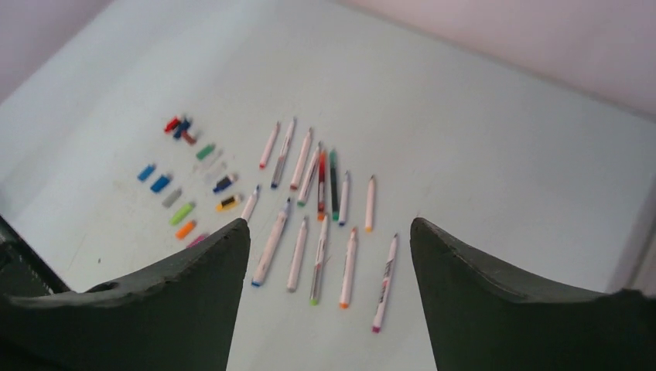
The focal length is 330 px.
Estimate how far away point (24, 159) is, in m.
0.636
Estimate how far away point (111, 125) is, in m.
0.637
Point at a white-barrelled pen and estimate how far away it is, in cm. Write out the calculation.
Location: (297, 259)
Edge pixels: (290, 292), (305, 217)
Apparent span = √((305 − 290)² + (292 − 217)²) = 76 px
True span ≈ 11.0 cm
Distance from the camera = focal length × true span ÷ apparent span = 330 × 11.0 ÷ 76 = 47.8 cm
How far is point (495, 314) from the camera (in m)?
0.073
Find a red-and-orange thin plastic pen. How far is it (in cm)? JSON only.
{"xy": [322, 156], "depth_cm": 54.0}
